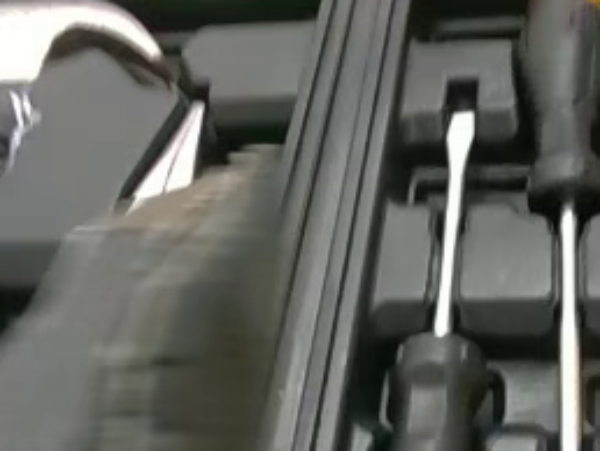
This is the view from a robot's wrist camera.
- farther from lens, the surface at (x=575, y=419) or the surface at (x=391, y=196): the surface at (x=391, y=196)
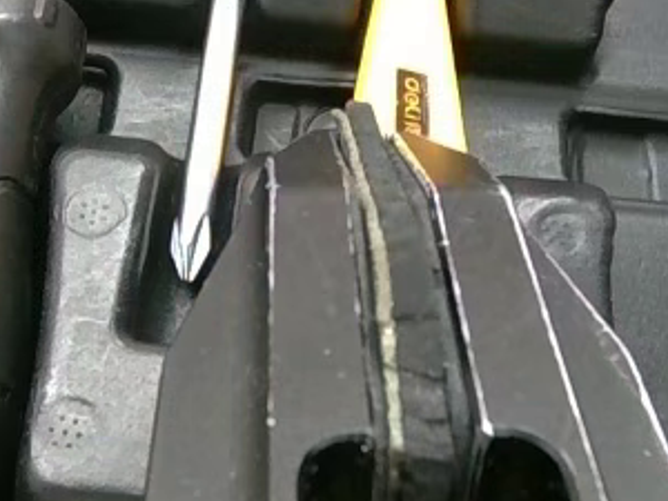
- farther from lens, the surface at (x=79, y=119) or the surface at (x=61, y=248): the surface at (x=79, y=119)
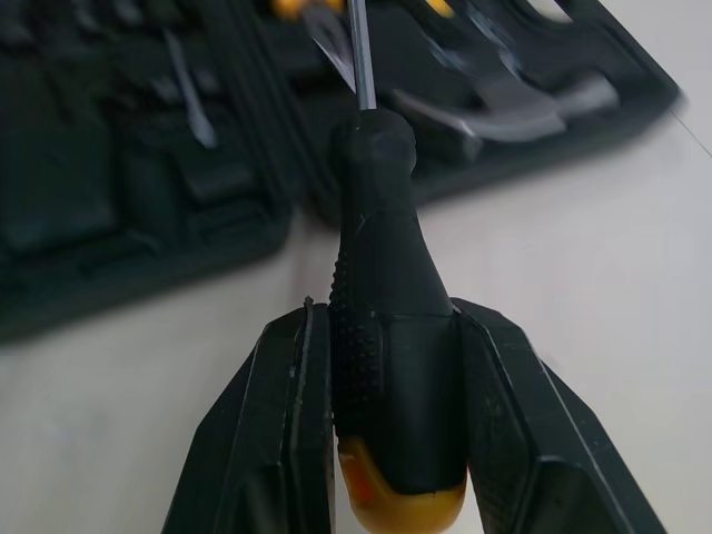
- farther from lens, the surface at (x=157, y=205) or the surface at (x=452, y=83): the surface at (x=452, y=83)
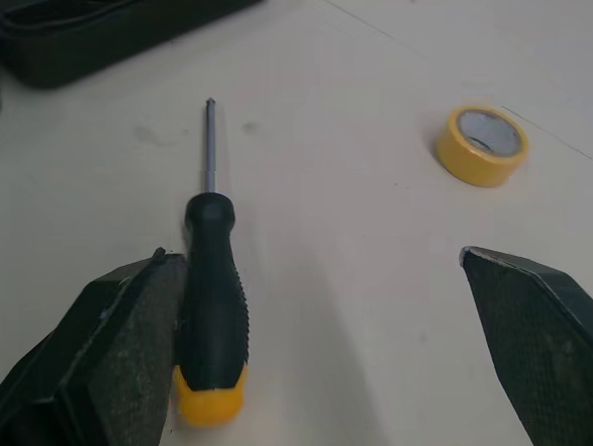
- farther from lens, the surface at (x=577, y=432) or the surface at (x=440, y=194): the surface at (x=440, y=194)
